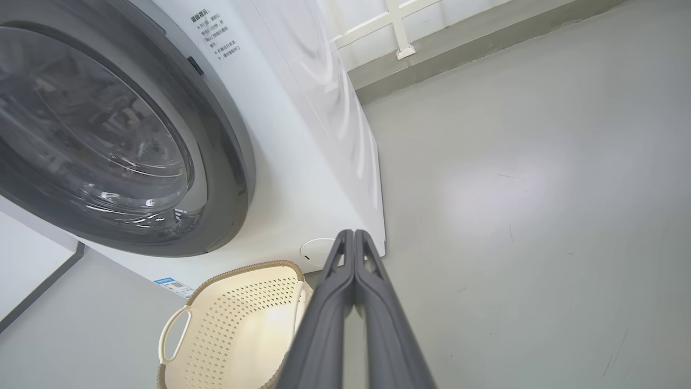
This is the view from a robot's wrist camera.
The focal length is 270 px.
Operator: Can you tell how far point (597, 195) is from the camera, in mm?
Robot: 436 millimeters
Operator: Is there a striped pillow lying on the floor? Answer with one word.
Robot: No
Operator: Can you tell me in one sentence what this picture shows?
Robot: A dark gripper reaches in over a smooth grey floor beside a white front-loading washing machine, with a cream basket with handles next to it.
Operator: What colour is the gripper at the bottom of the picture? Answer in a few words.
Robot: Dark grey
